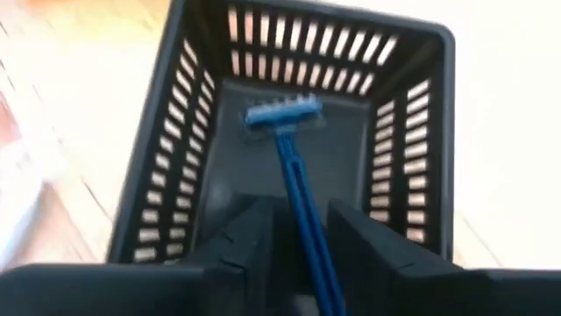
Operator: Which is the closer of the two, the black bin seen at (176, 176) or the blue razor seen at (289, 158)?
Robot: black bin
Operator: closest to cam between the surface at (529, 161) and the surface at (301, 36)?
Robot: surface at (301, 36)
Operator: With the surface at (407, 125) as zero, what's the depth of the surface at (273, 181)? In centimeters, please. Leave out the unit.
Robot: 2.1
